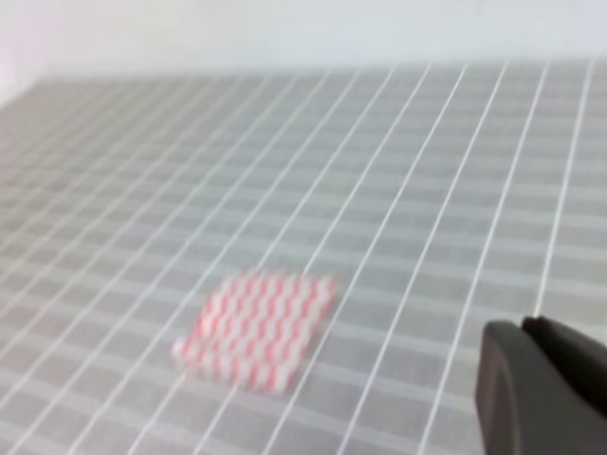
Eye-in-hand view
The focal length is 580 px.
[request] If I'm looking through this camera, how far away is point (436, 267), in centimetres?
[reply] I'd estimate 47.9 centimetres.
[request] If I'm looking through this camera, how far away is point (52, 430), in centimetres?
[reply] I'd estimate 43.4 centimetres.
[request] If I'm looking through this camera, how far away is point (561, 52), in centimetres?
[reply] I'd estimate 69.1 centimetres.
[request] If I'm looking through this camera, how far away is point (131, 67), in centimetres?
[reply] I'd estimate 96.5 centimetres.
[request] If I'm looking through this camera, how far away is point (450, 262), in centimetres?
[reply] I'd estimate 48.1 centimetres.
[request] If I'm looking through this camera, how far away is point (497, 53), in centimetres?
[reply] I'd estimate 72.0 centimetres.
